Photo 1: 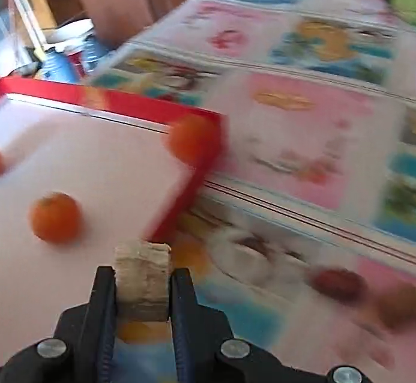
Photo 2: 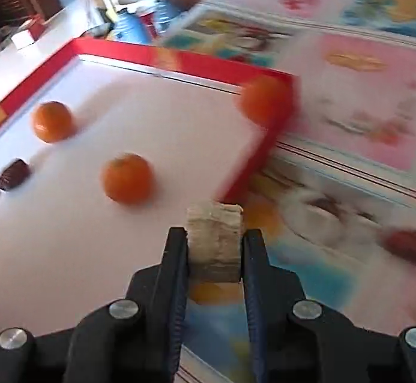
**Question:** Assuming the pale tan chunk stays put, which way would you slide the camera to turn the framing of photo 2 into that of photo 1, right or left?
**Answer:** right

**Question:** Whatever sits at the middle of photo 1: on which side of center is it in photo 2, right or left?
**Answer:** right

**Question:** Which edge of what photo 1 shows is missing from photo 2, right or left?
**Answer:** right

